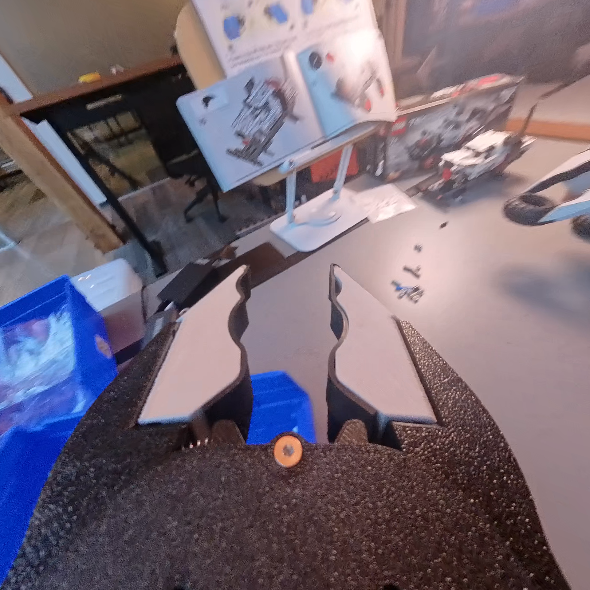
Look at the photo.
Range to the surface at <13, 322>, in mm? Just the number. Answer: 418
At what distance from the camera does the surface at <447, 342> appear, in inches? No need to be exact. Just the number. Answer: 13
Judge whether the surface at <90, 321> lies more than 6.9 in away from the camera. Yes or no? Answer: yes
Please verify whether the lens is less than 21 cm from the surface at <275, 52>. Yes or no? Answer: no
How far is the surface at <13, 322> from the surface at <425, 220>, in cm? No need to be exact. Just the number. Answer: 76
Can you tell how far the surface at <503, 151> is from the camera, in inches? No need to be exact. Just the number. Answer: 18
